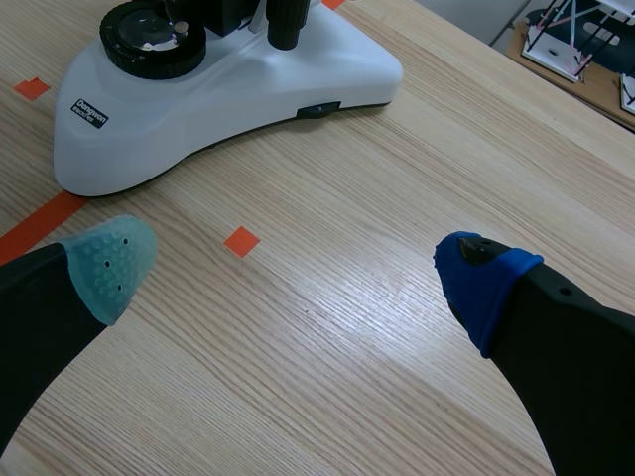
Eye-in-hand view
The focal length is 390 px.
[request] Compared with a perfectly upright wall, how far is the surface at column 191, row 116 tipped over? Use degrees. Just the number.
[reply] 7
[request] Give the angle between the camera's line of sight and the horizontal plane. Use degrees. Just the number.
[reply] 62
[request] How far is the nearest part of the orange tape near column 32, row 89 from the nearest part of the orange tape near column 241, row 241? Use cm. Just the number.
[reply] 19
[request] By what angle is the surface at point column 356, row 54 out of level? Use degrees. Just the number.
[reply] 16
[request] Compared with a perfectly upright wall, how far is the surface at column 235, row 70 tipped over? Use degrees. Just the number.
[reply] 46
